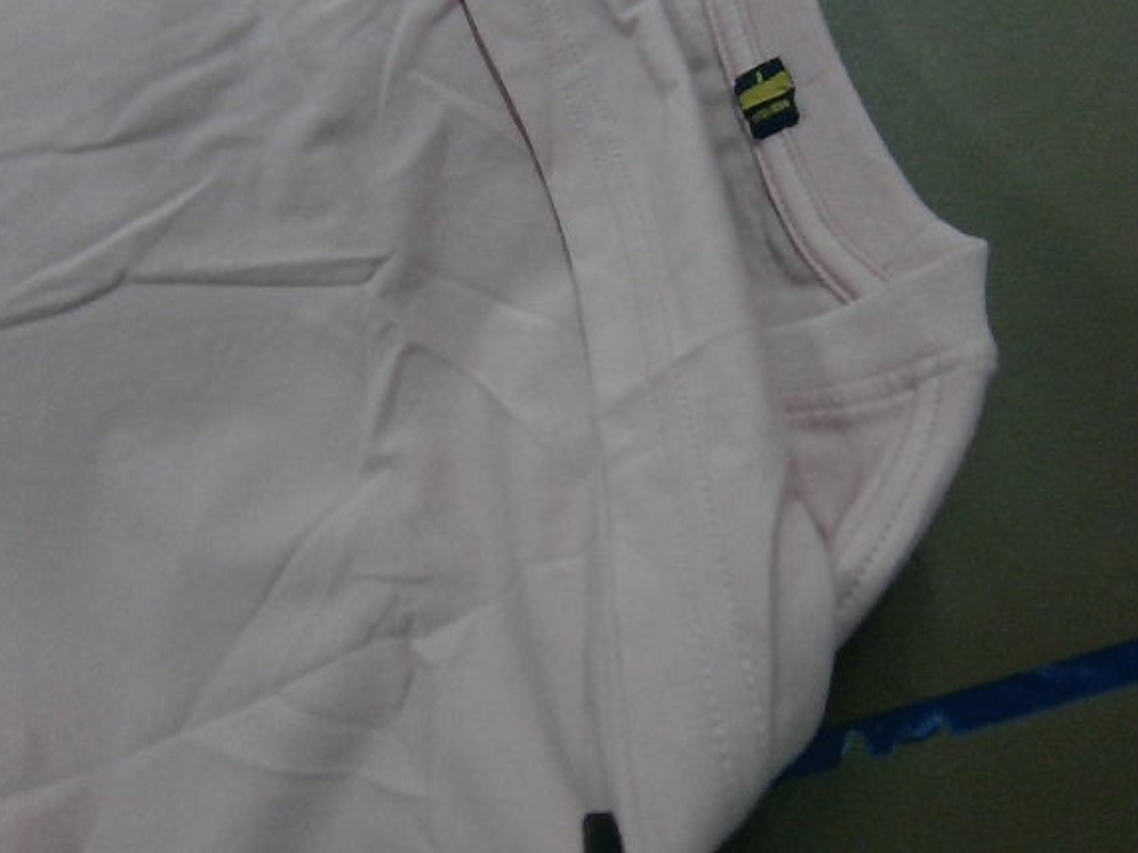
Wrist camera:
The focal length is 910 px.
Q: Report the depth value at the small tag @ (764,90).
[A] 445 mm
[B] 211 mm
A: B
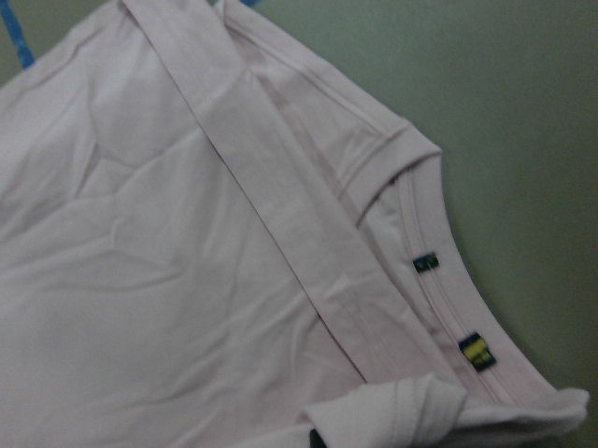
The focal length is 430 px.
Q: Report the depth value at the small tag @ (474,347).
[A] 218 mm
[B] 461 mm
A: A
